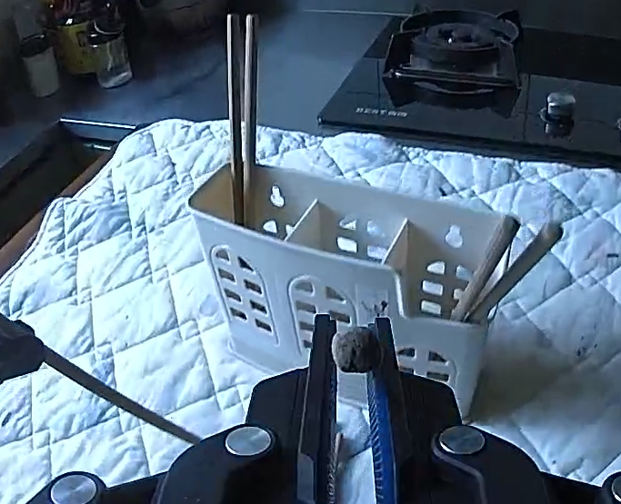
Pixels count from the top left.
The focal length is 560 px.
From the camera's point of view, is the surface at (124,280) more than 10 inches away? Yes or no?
yes
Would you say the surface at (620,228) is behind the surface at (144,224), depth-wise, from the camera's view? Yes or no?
no
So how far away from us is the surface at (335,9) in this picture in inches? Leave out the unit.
42.6
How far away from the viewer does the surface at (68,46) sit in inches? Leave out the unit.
35.7
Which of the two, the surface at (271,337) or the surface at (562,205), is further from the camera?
surface at (562,205)
